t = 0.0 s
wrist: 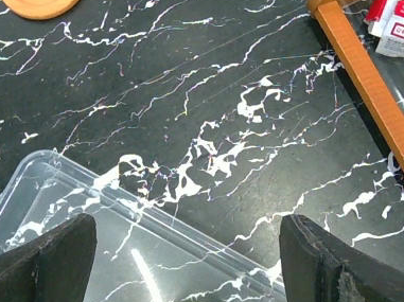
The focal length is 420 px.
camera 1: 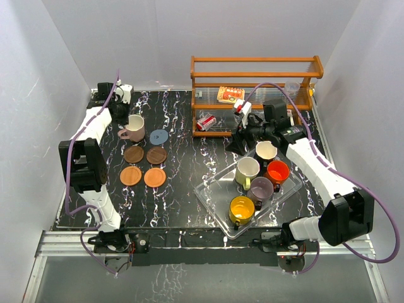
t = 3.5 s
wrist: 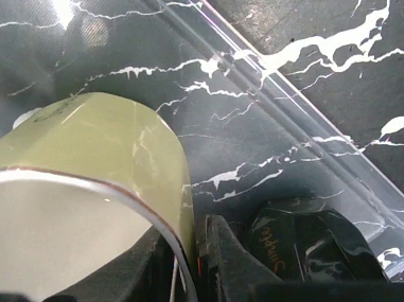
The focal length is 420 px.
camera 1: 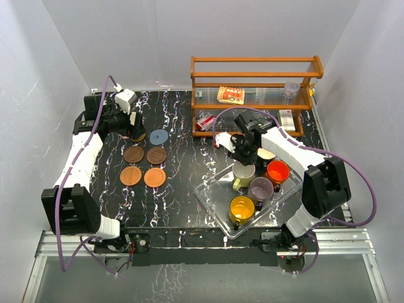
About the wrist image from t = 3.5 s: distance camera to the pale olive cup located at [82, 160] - 11.2 centimeters
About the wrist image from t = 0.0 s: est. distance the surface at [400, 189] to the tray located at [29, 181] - 30.8 centimeters
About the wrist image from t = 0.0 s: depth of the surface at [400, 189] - 33.2 centimeters
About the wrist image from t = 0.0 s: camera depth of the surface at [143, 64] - 38.0 centimeters
